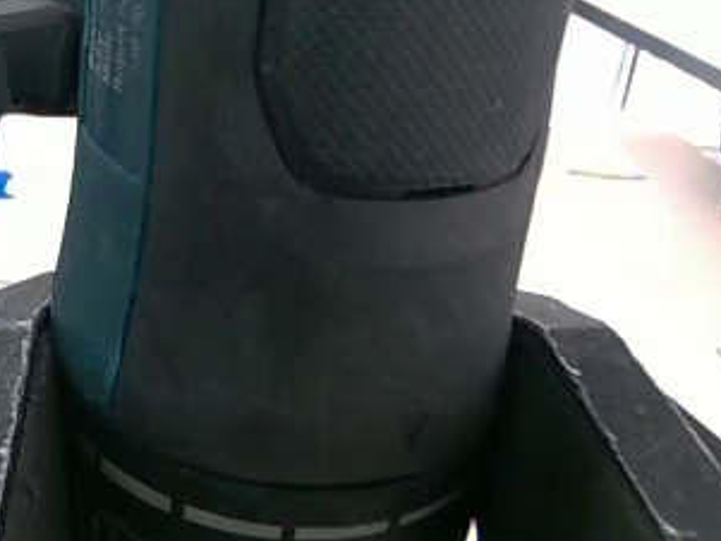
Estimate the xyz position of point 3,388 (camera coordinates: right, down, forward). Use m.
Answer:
(-0.027, 0.009, 0.068)

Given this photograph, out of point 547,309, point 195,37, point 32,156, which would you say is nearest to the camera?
point 195,37

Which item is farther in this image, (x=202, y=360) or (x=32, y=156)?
(x=32, y=156)

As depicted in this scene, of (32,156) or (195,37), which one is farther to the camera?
(32,156)

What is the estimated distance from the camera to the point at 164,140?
6.2 cm

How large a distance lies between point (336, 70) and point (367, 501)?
34 millimetres

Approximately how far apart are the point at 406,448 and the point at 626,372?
0.018 metres

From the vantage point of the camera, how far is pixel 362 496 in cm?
7.5

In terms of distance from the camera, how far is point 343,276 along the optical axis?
0.216 feet

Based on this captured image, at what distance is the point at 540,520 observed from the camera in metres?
0.078

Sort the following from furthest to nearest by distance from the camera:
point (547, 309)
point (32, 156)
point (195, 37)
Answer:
point (32, 156) → point (547, 309) → point (195, 37)

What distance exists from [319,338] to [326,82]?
0.018 metres

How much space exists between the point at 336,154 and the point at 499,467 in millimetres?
37

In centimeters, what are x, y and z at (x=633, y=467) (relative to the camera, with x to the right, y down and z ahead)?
(1.8, 1.3, 6.8)

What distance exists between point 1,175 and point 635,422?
0.593 meters

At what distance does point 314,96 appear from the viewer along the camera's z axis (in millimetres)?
60

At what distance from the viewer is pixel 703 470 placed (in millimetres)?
69

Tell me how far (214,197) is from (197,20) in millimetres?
12

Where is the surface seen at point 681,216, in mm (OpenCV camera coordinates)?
(215, -38, 680)

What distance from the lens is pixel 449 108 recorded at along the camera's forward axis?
6.3 centimetres

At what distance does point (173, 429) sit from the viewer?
7.0 cm

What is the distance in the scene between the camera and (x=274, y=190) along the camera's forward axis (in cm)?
6.2
